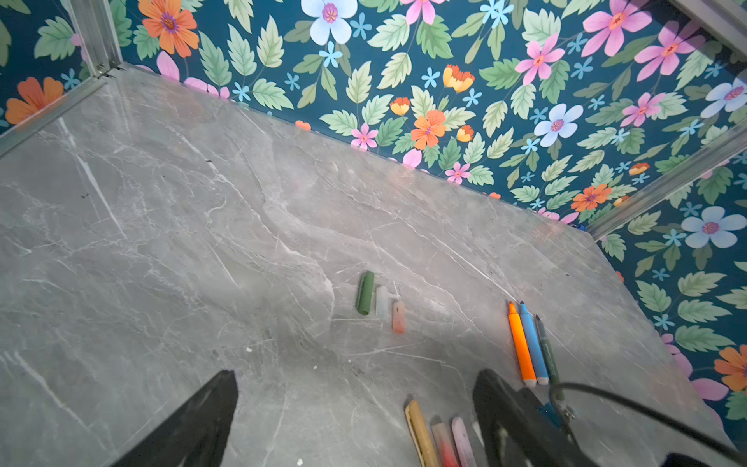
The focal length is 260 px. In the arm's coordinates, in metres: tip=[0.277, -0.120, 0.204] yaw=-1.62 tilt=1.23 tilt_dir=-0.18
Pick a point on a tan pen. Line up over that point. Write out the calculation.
Tan pen: at (418, 430)
Going straight down, the gripper lands at: (275, 449)
Gap right in the image ≈ 0.139 m
Gap up in the image ≈ 0.017 m
Image right, in the arm's axes = (cos(yaw), sin(yaw)) = (cos(-1.62), sin(-1.62)) = (-0.049, -0.999)
Image up, in the arm's axes = (-sin(yaw), cos(yaw)) = (0.999, -0.049)
Move = gap right * image right + gap up * image up = 0.139 * (-0.049, -0.999) + 0.017 * (0.999, -0.049) = (0.010, -0.140) m
Goal = tip + move = (0.277, -0.120) + (0.010, -0.140) = (0.287, -0.260) m
Distance to move = sqrt(0.010^2 + (-0.140)^2) = 0.140 m
Already lined up (within 0.02 m)? 0.140 >= 0.02, so no
